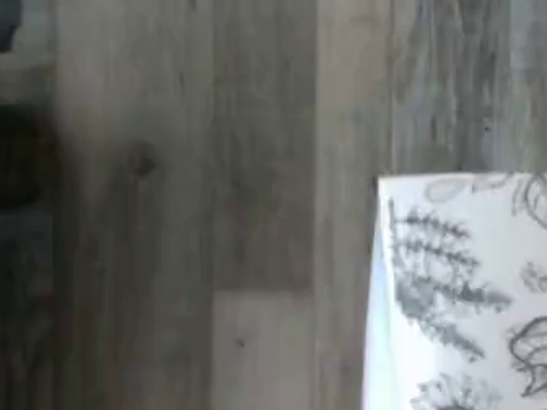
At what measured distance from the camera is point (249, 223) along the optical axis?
0.615 meters

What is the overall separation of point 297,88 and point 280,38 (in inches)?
1.29

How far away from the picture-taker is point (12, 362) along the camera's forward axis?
64.6 centimetres

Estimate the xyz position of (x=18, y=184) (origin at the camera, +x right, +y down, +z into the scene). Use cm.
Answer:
(-13.7, -1.2, 54.6)

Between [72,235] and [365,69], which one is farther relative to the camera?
[72,235]

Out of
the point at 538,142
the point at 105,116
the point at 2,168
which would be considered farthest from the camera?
the point at 105,116

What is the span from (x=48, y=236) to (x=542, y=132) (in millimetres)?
316

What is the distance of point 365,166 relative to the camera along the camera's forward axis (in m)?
0.600

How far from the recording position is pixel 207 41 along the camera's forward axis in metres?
0.612

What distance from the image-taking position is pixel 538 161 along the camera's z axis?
581 mm

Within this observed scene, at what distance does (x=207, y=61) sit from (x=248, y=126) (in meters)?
0.048

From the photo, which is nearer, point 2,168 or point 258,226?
point 2,168

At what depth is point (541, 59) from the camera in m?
0.576

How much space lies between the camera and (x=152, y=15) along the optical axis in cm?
61.7

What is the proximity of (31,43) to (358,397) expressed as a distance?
30.2cm

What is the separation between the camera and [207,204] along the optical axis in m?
0.619

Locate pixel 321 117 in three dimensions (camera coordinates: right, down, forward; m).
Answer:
(0.029, -0.054, 0.603)

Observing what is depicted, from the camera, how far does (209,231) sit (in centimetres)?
62.0

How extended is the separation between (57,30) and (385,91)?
0.210 m

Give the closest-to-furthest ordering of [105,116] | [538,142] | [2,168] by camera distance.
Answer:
[2,168] → [538,142] → [105,116]

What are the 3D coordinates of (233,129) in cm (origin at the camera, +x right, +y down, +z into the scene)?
(-2.5, -4.7, 61.3)

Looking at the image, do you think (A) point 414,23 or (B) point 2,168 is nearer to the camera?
(B) point 2,168

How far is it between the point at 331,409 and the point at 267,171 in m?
0.151
